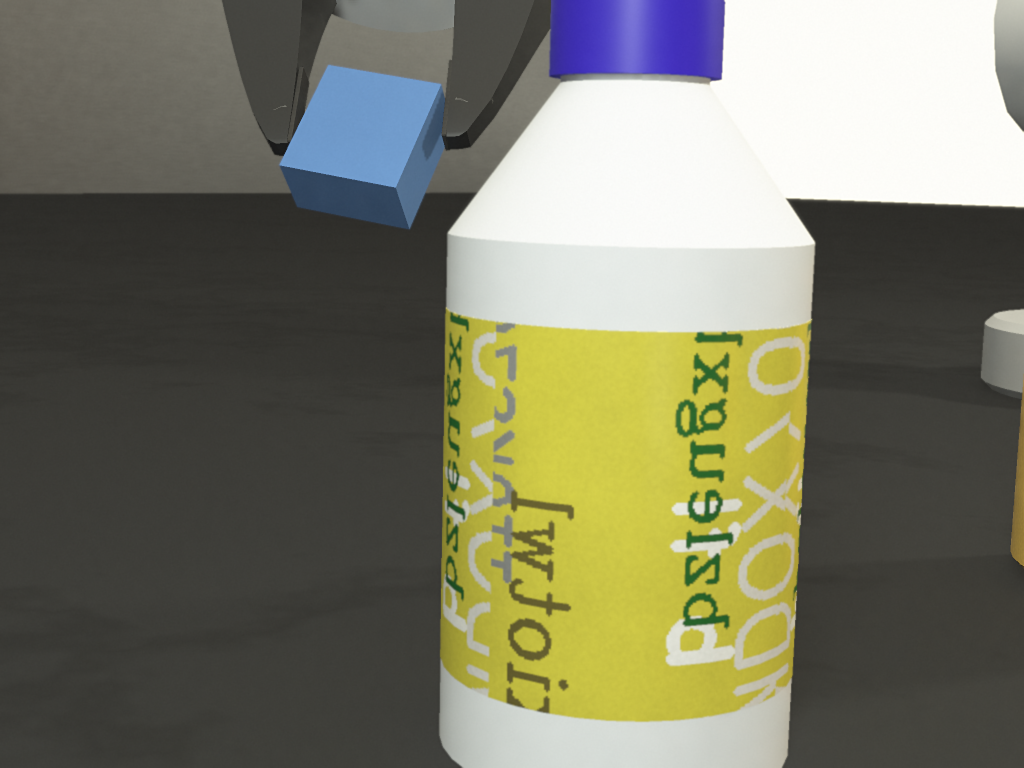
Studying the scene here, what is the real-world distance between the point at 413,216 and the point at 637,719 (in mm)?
161

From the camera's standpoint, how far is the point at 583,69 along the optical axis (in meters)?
0.243

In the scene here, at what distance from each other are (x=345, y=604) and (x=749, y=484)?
13.9 centimetres

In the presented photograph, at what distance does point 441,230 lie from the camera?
2225 millimetres

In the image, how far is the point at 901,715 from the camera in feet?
0.935

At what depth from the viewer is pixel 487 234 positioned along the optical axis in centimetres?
23.9

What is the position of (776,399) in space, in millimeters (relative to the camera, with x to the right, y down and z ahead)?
(43, 3, 240)

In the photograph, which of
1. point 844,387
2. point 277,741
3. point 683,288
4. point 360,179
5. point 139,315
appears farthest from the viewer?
point 139,315

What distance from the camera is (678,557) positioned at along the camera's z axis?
235mm

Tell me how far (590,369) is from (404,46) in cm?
455.7

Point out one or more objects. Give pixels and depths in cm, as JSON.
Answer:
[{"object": "bottle", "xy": [624, 419], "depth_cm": 23.1}]

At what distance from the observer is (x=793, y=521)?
0.824 ft

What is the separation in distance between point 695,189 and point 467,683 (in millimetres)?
92

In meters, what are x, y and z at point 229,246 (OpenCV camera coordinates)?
(-0.329, -0.160, 1.711)

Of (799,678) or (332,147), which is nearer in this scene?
(799,678)

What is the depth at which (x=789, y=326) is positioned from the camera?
241 millimetres

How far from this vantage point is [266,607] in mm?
344

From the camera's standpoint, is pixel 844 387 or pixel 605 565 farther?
pixel 844 387
